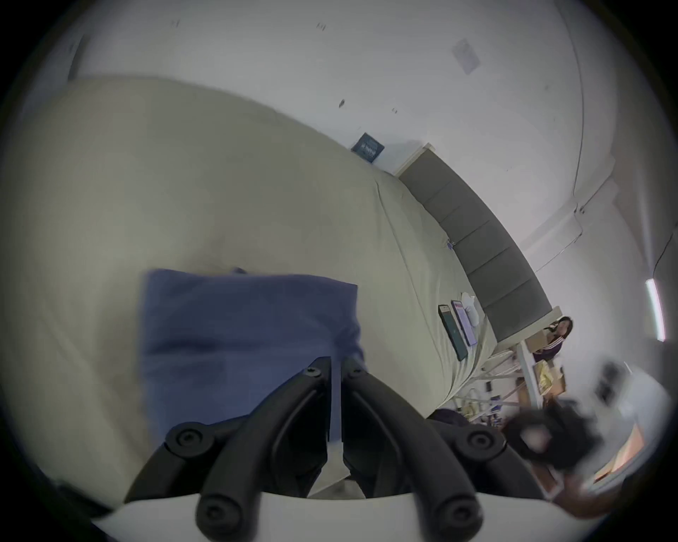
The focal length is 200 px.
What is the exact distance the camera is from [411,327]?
38.2cm

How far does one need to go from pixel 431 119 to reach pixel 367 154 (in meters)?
0.504

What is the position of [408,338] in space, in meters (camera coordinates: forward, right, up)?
(0.358, 0.133, -0.128)

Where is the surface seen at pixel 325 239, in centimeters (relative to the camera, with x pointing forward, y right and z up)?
(37.2, -2.6, 6.2)

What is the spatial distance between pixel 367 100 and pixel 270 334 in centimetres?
117.9

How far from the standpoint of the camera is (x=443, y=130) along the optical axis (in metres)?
1.022

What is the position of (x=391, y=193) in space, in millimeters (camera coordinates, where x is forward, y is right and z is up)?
(881, 247, 368)

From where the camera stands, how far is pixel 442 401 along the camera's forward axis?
315 mm

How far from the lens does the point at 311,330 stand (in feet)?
0.730

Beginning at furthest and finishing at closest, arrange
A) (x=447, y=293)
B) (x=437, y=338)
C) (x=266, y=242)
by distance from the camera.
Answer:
(x=447, y=293) → (x=437, y=338) → (x=266, y=242)

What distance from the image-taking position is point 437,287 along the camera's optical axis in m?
0.584

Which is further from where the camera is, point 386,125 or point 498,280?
point 386,125

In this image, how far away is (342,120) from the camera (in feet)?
2.911

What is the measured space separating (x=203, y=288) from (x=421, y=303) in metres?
0.456

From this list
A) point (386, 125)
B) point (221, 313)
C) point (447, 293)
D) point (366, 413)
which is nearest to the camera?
point (366, 413)

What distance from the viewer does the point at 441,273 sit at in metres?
0.662

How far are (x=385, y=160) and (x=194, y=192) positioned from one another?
1227 mm

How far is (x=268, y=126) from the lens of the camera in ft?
1.864

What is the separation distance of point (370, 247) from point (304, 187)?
21.3cm

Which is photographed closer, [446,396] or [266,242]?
[266,242]

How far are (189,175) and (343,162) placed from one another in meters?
0.655

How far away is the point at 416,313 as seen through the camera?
0.423 m

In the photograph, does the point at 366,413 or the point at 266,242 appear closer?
the point at 366,413
